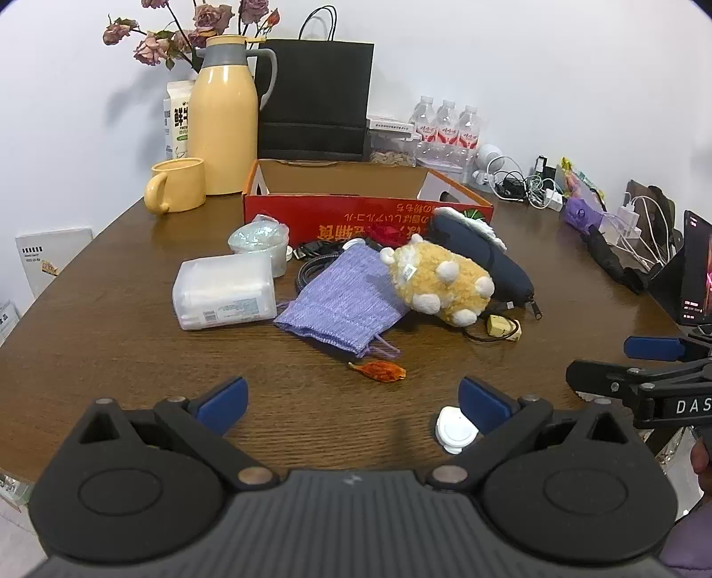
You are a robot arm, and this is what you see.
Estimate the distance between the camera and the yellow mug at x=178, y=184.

46.3 cm

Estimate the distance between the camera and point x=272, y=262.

31.2 cm

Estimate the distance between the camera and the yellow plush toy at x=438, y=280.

24.9 cm

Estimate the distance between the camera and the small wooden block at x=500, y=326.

29.0 cm

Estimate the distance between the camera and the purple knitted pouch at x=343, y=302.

27.5 cm

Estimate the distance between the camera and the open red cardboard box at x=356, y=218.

38.7 cm

